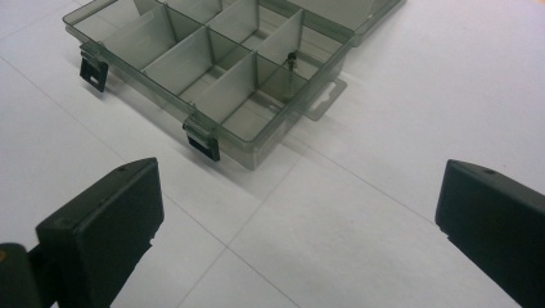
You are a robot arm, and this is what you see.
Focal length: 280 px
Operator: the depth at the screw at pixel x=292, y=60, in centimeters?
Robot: 24.1 centimeters
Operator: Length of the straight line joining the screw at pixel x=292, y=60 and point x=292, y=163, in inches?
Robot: 3.7 inches
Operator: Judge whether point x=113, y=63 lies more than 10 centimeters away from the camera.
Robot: Yes
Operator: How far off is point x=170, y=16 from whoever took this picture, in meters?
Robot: 0.235 meters
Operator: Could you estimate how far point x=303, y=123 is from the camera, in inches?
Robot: 8.7 inches
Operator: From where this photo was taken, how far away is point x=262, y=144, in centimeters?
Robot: 17.2 centimeters
